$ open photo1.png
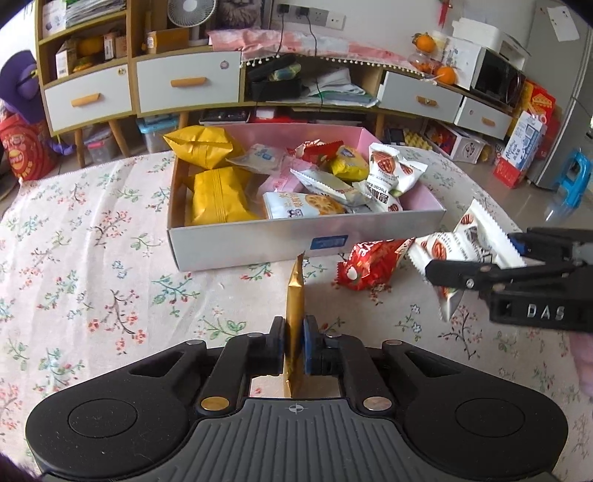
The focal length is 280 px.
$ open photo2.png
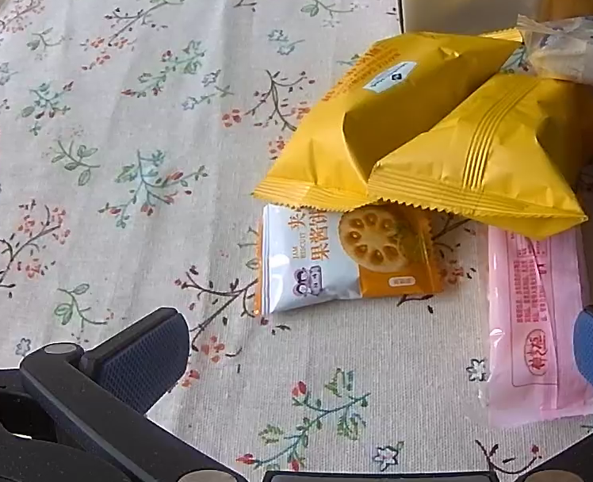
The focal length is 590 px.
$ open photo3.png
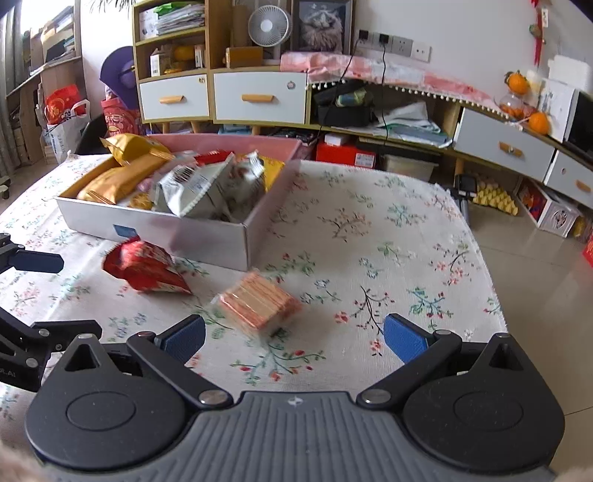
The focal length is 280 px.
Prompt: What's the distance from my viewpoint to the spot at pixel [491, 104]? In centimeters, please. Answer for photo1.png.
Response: 105.9 centimetres

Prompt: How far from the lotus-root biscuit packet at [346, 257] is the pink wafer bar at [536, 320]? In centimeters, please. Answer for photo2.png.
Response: 7.9 centimetres

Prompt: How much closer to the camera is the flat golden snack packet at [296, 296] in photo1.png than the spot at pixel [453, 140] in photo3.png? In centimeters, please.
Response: 70.4 centimetres

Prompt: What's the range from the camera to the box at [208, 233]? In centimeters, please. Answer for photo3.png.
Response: 20.4 centimetres

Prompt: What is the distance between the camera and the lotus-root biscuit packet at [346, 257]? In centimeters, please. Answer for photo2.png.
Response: 23.5 centimetres

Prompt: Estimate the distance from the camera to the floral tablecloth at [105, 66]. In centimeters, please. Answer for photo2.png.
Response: 34.6 centimetres

